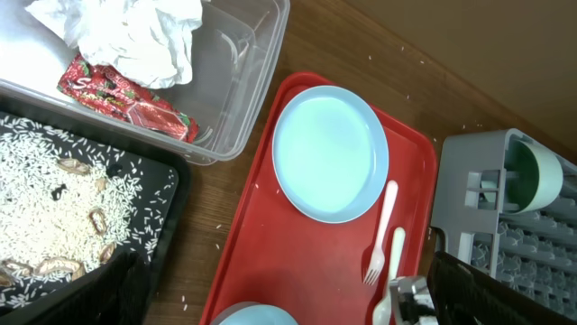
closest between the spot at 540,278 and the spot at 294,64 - The spot at 294,64.
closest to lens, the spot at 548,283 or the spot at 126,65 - The spot at 126,65.
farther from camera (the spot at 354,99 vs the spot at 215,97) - The spot at 354,99.
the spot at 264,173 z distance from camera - 14.5 inches.
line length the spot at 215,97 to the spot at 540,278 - 24.6 inches.
